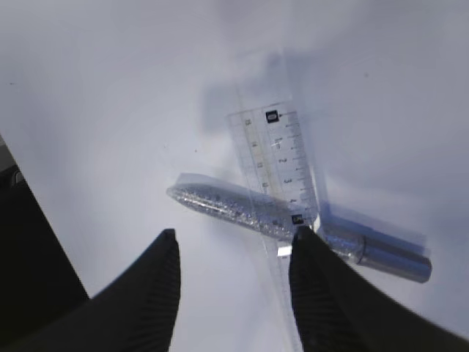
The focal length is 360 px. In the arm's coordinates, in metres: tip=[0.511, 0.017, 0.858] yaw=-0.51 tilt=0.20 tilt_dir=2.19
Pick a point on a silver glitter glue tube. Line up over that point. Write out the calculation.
Silver glitter glue tube: at (242, 207)
Where the gripper would land: (253, 170)
Offset right in the image ≈ -0.005 m
Offset up in the image ≈ -0.019 m
Image right, in the arm's axes = (cos(yaw), sin(yaw)) = (cos(-0.51), sin(-0.51)) = (0.873, -0.488)
Image up, in the arm's axes = (-sin(yaw), cos(yaw)) = (0.488, 0.873)
Move = offset right × image right + offset up × image up = -0.005 × (0.873, -0.488) + (-0.019) × (0.488, 0.873) = (-0.014, -0.014) m
Goal = tip + move = (0.511, 0.017) + (-0.014, -0.014) = (0.497, 0.003) m
Length of the move = √((-0.014)² + (-0.014)²) = 0.01980 m
Lined up before the move (within 0.02 m)? 0.01980 < 0.02, so yes
